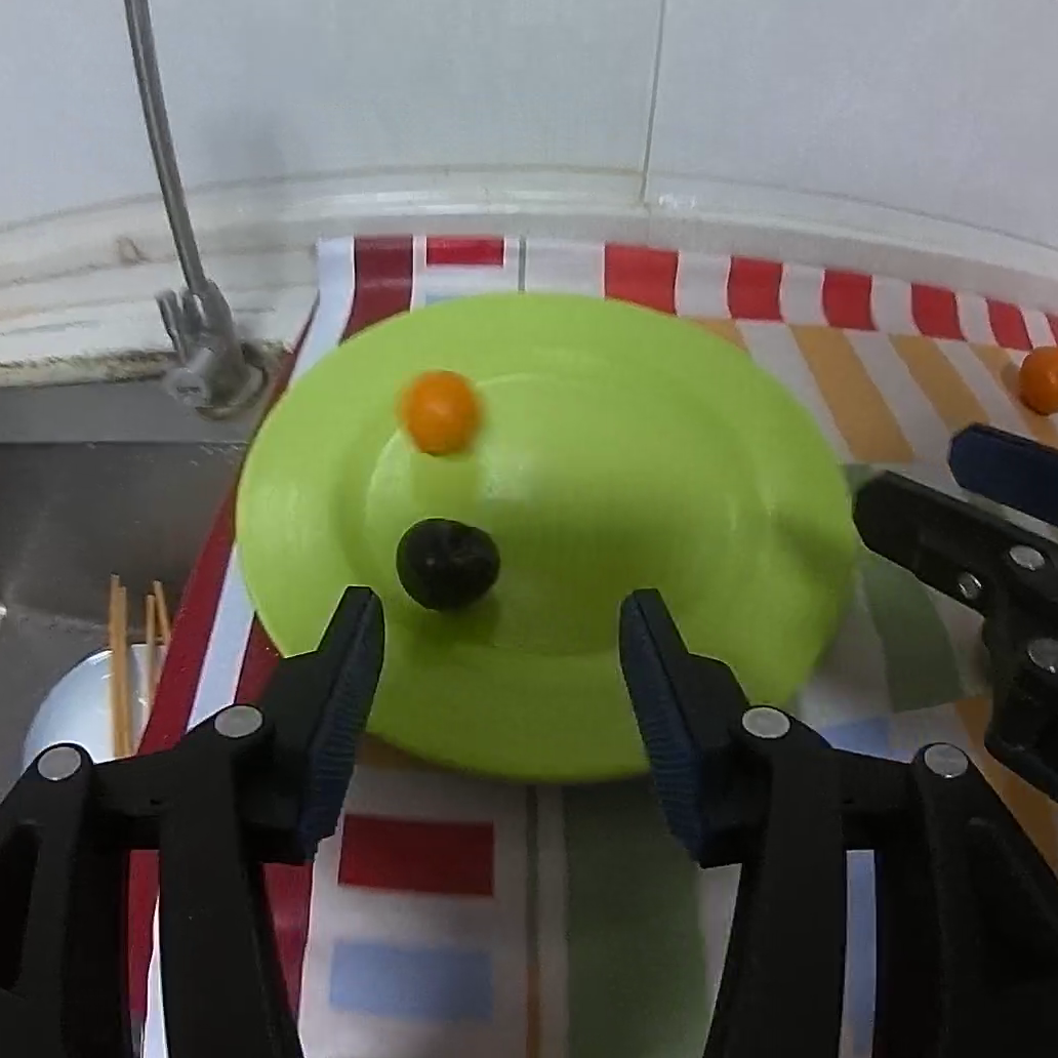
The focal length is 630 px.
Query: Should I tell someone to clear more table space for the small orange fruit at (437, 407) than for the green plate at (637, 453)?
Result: no
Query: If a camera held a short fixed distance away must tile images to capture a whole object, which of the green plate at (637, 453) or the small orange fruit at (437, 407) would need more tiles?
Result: the green plate
